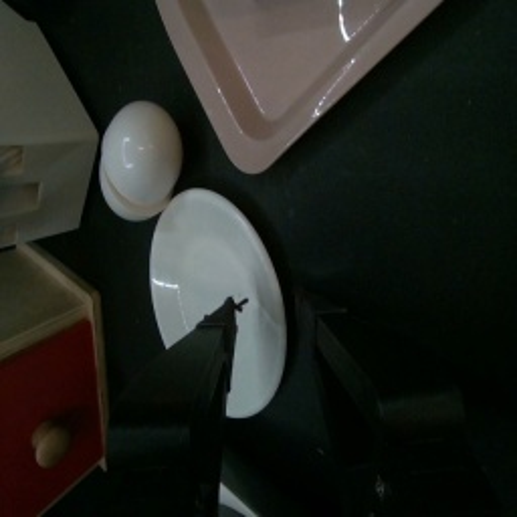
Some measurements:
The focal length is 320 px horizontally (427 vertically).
Q1. I'm trying to tell which is farther from the camera, the white egg or the pink tray.
A1. When the white egg and the pink tray are compared by camera distance, the farther is the white egg.

Q2. Before I pick it up, is the white egg wider than 6.3cm? Answer yes or no.
A2. no

Q3. What's the camera depth reading for the small white round plate? (in centimeters) No need to be exact.
A3. Measured from the camera, the small white round plate is 17cm away.

Q4. Depth of the red drawer from the viewer? (in centimeters) No need to be exact.
A4. The picture puts the red drawer at a depth of 23cm.

